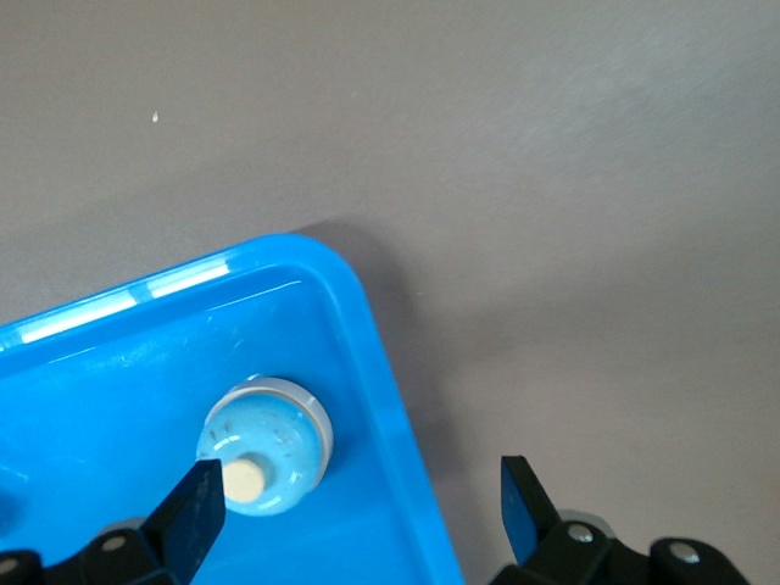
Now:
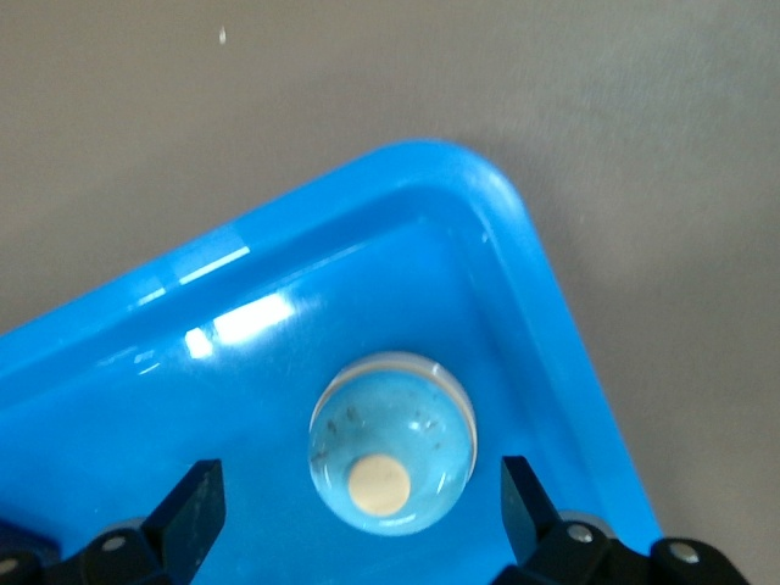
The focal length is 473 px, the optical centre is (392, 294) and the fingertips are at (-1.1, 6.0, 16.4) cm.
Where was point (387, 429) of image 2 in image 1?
[252, 440]
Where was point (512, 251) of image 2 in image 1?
[353, 324]
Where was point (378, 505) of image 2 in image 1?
[241, 495]
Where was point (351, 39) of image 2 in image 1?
[258, 135]
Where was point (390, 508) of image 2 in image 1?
[249, 498]
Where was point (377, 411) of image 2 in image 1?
[246, 426]
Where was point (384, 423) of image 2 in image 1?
[250, 435]
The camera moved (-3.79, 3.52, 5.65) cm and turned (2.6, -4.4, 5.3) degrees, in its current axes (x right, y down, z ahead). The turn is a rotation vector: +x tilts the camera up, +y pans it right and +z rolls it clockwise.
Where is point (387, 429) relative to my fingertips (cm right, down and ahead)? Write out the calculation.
Same point in image 1: (252, 440)
Lens distortion: small
With the camera's turn undone = (252, 440) rotated by (-2.6, 4.4, -5.3) degrees = (304, 472)
Shift in x = 304 - 387 = -83 px
Pixels from centre = 304 - 392 = -88 px
Depth = (focal length * move right - pixels from centre * move ahead) / shift = (473 * (-3.79) - (-88) * 5.65) / (-83) = (-1792.67 - (-497.2)) / (-83) = -1295.47 / (-83) = 15.6 cm
Right of the camera = (x - centre x) * depth / focal length = (387 - 392) * 15.6 / 473 = -0.2 cm
Down from the camera = (y - centre y) * depth / focal length = (429 - 294) * 15.6 / 473 = 4.5 cm
Offset = (right, down, depth) - fingertips = (-0.2, 4.5, 15.6) - (-1.1, 6.0, 16.4) = (0.9, -1.5, -0.8) cm
Between the fingers? maybe
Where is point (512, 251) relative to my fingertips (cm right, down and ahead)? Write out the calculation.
Same point in image 1: (353, 324)
Lens distortion: small
With the camera's turn undone = (353, 324) rotated by (-2.6, 4.4, -5.3) degrees = (393, 347)
Shift in x = 393 - 512 = -119 px
Pixels from centre = 393 - 392 = 1 px
Depth = (focal length * move right - pixels from centre * move ahead) / shift = (473 * (-3.79) - 1 * 5.65) / (-119) = (-1792.67 - 5.65) / (-119) = -1798.32 / (-119) = 15.1 cm
Right of the camera = (x - centre x) * depth / focal length = (512 - 392) * 15.1 / 473 = 3.8 cm
Down from the camera = (y - centre y) * depth / focal length = (251 - 294) * 15.1 / 473 = -1.4 cm
Offset = (right, down, depth) - fingertips = (3.8, -1.4, 15.1) - (-1.1, 6.0, 16.4) = (4.9, -7.4, -1.3) cm
Between the fingers? no
